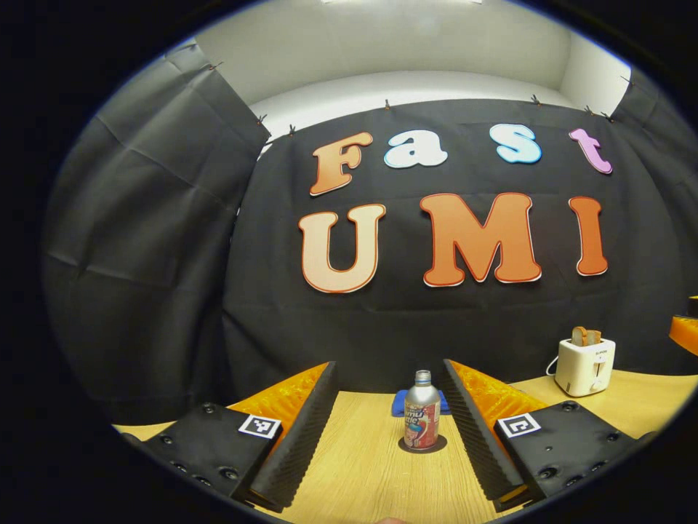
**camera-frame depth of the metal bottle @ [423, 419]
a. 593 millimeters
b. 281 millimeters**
b.

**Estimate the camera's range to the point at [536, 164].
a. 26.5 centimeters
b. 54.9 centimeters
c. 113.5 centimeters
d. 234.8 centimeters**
b.

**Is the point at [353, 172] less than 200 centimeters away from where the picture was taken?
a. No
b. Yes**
b.

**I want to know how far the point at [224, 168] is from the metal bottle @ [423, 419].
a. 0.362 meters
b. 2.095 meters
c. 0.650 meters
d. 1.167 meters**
d.

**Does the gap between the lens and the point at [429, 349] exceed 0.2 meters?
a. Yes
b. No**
a.

